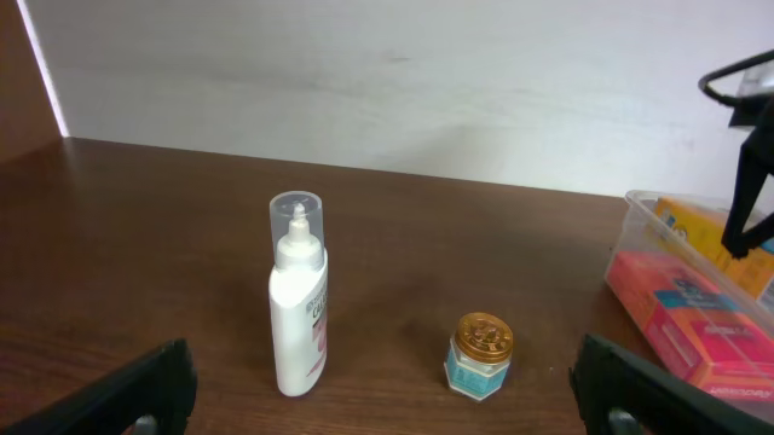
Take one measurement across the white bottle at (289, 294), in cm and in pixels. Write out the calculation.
Real size ≈ 3.4 cm
Edge pixels: (270, 294), (325, 294)
Size in pixels = 325 − 270 = 55 px
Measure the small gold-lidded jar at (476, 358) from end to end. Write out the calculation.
Real size ≈ 5.8 cm
Edge pixels: (464, 393), (493, 317)
Size in pixels = √((493 − 464)² + (393 − 317)²) = 81 px
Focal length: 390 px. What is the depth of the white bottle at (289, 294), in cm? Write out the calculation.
Distance = focal length × real size / size in pixels = 390 × 3.4 / 55 = 24.1 cm
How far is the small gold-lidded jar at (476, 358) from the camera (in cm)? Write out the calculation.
Distance = focal length × real size / size in pixels = 390 × 5.8 / 81 = 27.9 cm
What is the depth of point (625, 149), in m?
0.594
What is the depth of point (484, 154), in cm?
61.2
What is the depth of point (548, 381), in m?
0.303
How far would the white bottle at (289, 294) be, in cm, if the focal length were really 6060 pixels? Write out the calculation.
Distance = focal length × real size / size in pixels = 6060 × 3.4 / 55 = 374.6 cm
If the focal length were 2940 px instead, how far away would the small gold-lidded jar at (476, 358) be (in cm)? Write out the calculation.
Distance = focal length × real size / size in pixels = 2940 × 5.8 / 81 = 210.5 cm
